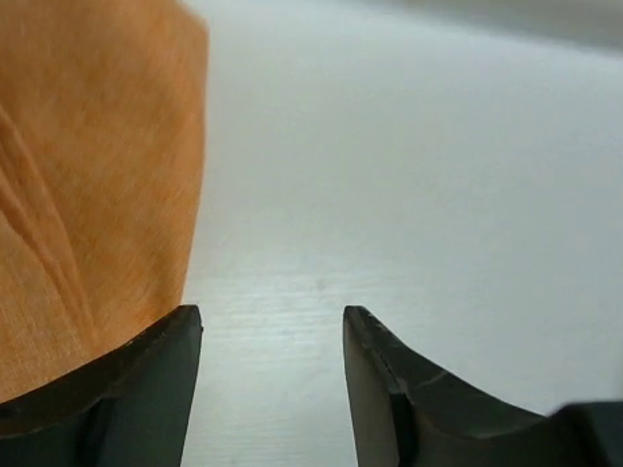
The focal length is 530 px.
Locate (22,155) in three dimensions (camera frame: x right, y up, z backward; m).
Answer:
(-0.142, 0.038, -0.255)

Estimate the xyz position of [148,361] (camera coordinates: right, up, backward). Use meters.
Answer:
(-0.031, -0.024, -0.097)

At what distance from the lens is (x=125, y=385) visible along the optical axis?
0.086m

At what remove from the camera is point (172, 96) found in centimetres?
28.3

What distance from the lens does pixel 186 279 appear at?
1.013ft

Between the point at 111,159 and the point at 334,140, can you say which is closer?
the point at 111,159

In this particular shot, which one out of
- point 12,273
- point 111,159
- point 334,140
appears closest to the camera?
point 12,273

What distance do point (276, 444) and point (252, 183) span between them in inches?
6.30

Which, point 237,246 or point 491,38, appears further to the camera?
point 491,38

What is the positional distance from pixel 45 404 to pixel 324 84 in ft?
1.086

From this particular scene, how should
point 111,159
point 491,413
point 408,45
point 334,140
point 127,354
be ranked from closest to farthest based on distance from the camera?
1. point 491,413
2. point 127,354
3. point 111,159
4. point 334,140
5. point 408,45

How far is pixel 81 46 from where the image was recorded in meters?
0.265

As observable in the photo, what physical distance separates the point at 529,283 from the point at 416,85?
0.169 metres

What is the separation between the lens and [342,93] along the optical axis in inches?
14.91

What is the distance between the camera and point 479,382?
0.350 meters

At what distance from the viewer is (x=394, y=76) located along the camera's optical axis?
398 millimetres

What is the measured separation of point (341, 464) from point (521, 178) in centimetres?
25.4

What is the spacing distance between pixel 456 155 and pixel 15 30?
293mm

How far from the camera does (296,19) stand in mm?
385

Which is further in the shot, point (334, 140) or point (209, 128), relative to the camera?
point (334, 140)

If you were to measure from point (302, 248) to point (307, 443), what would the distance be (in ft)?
0.390

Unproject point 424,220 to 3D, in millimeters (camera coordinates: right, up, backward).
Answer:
(79, 9, -373)

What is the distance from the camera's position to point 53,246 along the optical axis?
0.257 meters
